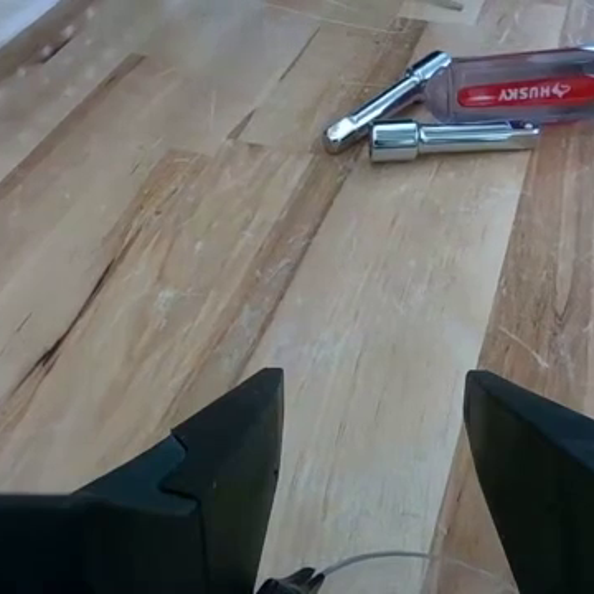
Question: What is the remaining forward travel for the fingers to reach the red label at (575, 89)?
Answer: About 13.5 centimetres along the axis.

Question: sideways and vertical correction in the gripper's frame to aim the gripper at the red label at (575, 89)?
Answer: Aligning the claw with the red label at (575, 89) in the tool frame takes 9.0 centimetres right and 6.3 centimetres up.

